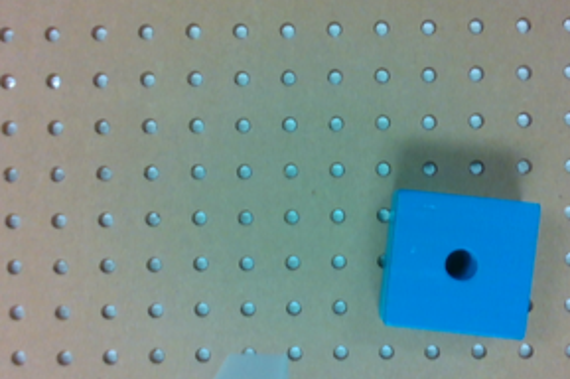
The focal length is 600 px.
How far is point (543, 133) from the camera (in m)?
0.321
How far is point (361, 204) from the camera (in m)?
0.323
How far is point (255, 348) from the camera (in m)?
0.327
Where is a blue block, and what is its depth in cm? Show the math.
Position in the image: (460, 253)
Edge pixels: (387, 256), (532, 272)
Span in pixels = sqrt((532 - 387)**2 + (272 - 256)**2) = 146 px
True span ~ 7.0 cm
Depth = focal length * true span / span in pixels = 600 * 7.0 / 146 = 28.8 cm
